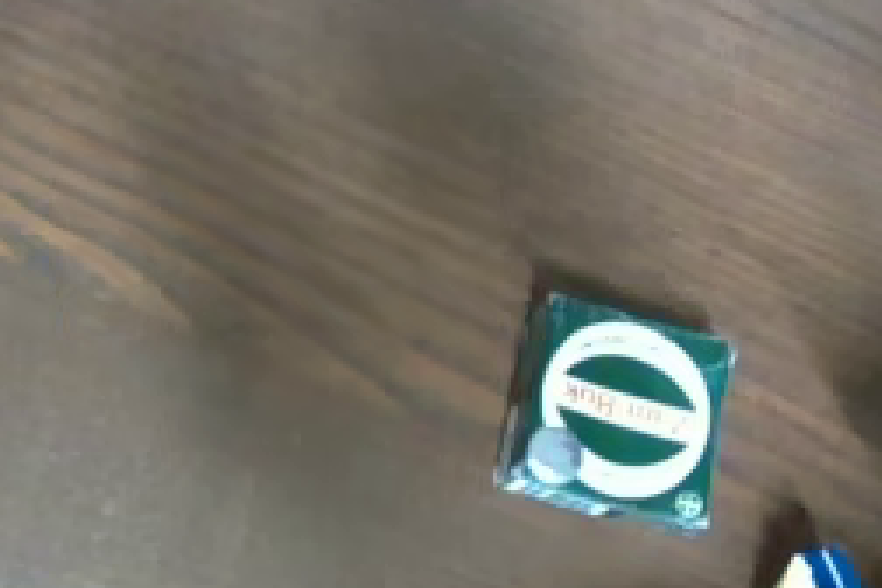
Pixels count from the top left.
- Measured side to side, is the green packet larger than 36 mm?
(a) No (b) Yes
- b
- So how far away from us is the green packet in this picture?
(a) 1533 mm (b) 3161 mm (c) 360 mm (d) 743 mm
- c
